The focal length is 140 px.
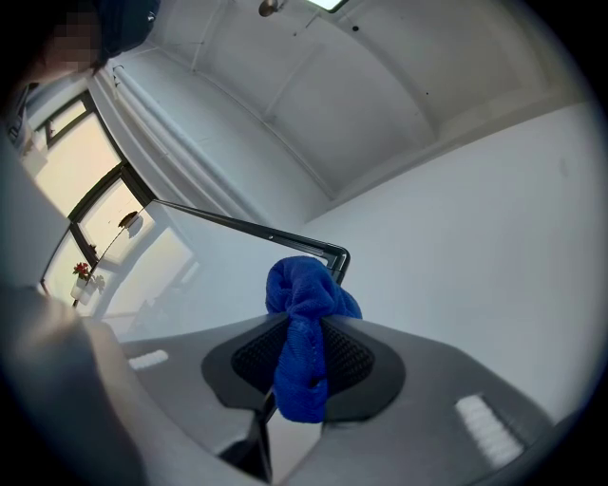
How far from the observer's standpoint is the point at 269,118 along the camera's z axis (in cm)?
134.9

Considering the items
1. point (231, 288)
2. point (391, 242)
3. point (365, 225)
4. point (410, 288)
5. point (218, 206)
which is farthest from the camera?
point (218, 206)

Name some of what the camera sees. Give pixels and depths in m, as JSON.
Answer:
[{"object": "cloth", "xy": [305, 312], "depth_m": 0.094}]

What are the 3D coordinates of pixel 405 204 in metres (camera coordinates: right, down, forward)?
(0.417, -0.155, 0.519)

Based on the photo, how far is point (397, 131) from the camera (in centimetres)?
99.9

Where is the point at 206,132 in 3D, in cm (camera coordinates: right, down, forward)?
(-89.6, -99.8, 96.9)

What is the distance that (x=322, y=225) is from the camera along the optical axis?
39.88 inches

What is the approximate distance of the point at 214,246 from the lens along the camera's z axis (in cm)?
21.0

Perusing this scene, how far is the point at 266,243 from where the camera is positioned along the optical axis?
0.186m

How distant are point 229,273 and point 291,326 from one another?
11.7 centimetres

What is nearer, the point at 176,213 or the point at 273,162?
the point at 176,213

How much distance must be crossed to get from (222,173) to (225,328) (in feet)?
2.734

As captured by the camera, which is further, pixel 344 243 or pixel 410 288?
pixel 344 243

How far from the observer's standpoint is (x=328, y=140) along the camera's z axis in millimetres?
1349

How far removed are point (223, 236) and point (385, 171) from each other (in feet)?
4.831

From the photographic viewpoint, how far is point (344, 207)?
3.167 feet

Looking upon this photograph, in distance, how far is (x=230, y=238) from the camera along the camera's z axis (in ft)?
0.690

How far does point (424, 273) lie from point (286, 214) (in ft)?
3.885
